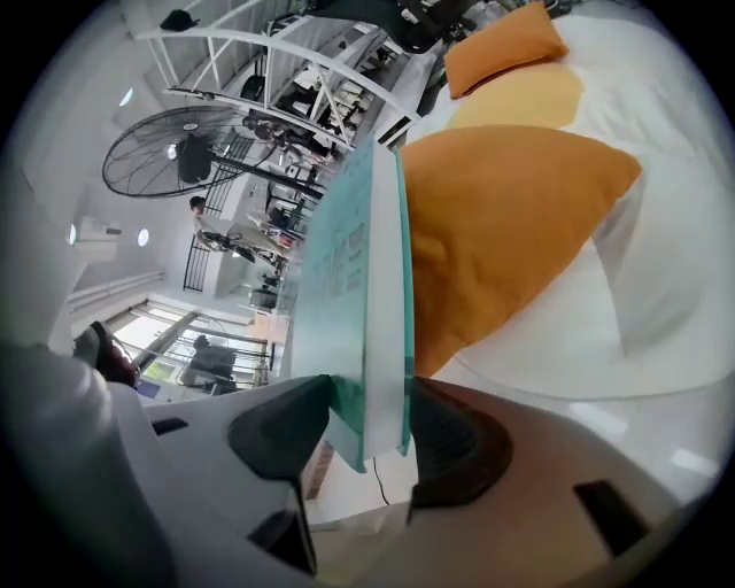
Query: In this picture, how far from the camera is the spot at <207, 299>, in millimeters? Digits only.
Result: 4967
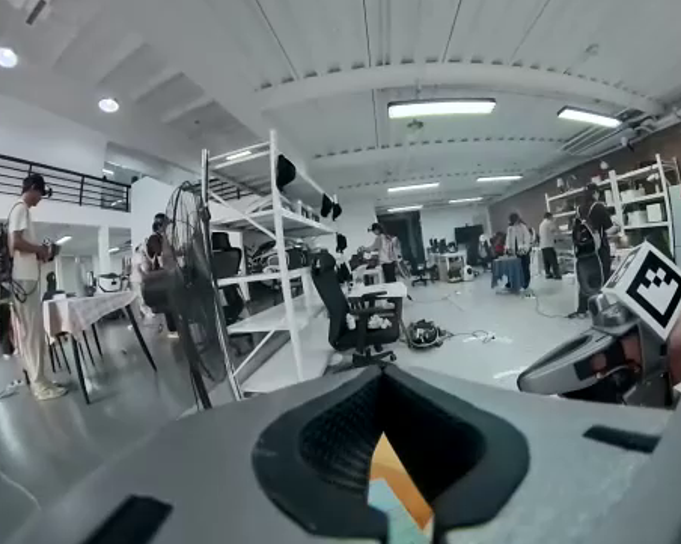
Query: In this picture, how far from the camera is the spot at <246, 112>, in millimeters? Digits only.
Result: 2053
